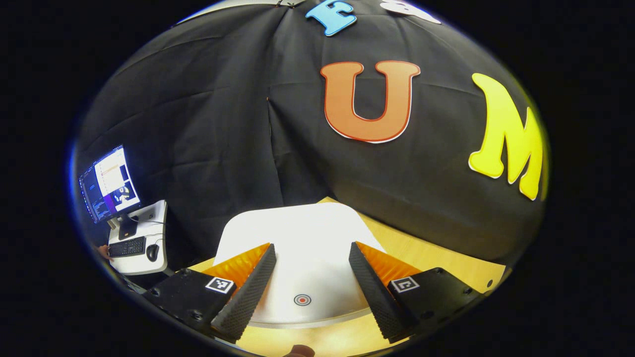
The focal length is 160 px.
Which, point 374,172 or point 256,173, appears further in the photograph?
point 256,173

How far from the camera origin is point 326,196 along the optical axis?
0.709m

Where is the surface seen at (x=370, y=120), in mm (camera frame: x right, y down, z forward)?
(144, -184, 369)

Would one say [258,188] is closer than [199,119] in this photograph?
No

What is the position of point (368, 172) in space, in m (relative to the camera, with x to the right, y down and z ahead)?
(0.153, -0.035, 0.442)

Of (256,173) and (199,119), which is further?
(256,173)

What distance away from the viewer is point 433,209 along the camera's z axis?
1.131 ft

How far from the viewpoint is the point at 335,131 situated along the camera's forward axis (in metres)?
0.455

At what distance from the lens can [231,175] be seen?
642mm

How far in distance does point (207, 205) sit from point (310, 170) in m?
0.536

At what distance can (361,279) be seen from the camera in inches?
4.20

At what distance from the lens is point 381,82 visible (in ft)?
0.989

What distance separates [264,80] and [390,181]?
0.671 metres

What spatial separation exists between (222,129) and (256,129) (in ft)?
0.494

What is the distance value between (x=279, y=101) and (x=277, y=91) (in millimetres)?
53

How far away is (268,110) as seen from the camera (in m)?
0.605

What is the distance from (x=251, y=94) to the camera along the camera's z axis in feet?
1.748

